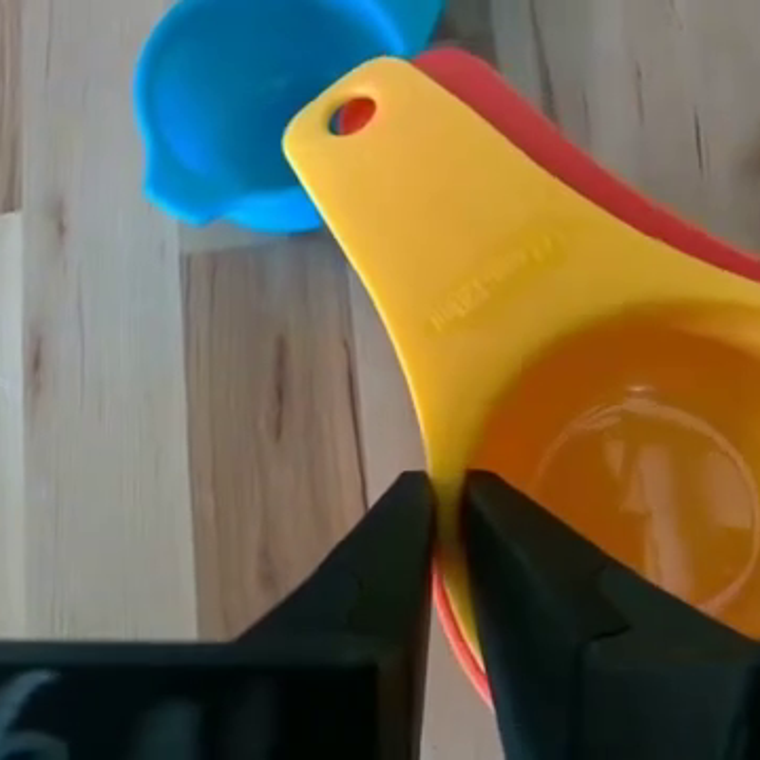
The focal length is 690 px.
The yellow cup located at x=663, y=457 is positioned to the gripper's right.
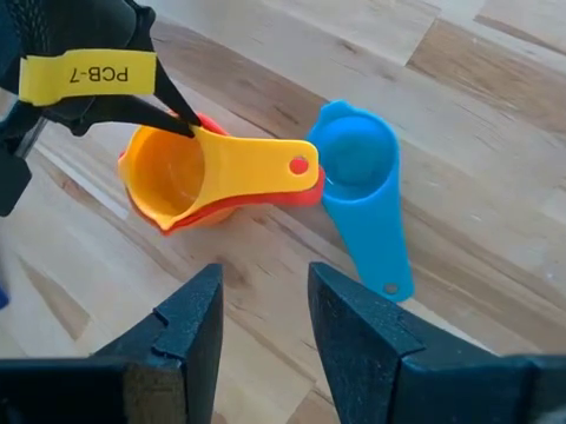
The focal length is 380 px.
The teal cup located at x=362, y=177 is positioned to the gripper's right.
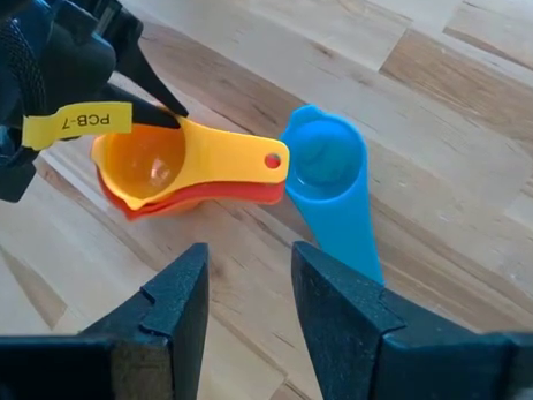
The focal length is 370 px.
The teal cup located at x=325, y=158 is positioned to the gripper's right.
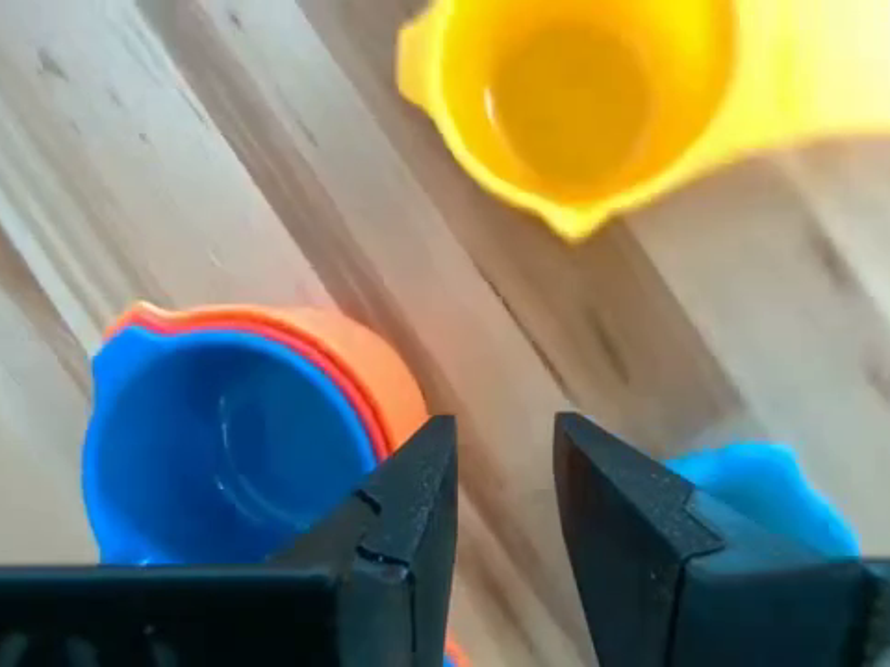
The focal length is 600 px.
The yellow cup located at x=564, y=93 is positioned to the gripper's right.
